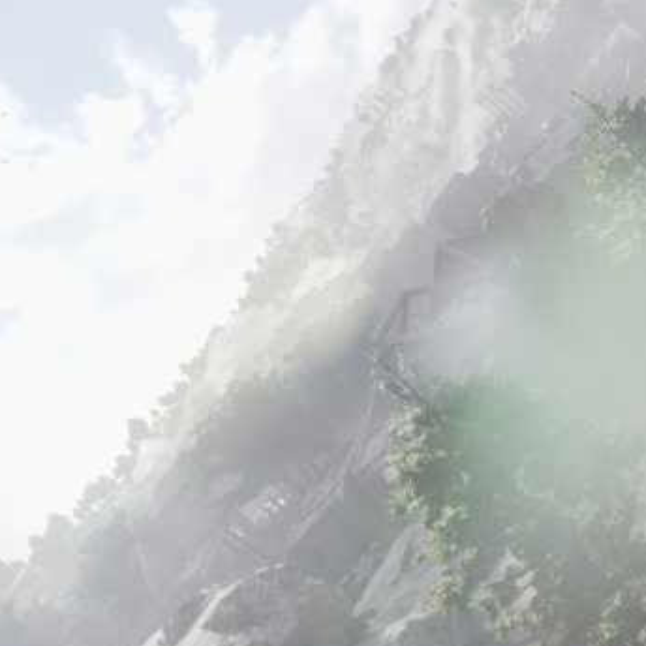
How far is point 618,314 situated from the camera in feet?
80.9

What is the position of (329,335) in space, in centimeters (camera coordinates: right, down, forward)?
(79, 91, 4762)

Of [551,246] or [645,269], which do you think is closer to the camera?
[551,246]

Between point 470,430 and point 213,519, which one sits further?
point 213,519

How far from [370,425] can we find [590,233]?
17768 millimetres

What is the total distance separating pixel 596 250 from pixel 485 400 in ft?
77.0

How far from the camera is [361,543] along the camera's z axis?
32.8m

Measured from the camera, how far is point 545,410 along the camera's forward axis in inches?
397

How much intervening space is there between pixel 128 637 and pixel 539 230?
106 feet

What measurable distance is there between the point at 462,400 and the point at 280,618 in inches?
323

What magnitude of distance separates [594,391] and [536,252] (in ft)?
20.8

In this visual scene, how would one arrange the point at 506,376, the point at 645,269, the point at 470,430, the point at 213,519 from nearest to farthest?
the point at 470,430
the point at 506,376
the point at 645,269
the point at 213,519

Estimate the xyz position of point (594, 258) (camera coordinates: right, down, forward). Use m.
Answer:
(13.96, -3.33, 29.26)

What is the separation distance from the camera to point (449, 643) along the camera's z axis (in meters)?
14.9

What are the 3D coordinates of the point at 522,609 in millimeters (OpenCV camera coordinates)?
(5003, 7064, 14494)

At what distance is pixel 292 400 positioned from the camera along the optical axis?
5194 cm

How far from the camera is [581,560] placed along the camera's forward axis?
978cm

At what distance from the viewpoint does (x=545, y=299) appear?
25174mm

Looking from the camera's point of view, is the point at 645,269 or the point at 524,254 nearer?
the point at 524,254

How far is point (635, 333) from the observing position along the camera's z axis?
24.6 metres

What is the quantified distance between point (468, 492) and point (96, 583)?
49.0 m

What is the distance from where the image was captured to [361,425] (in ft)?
139

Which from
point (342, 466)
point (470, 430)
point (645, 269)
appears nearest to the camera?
point (470, 430)
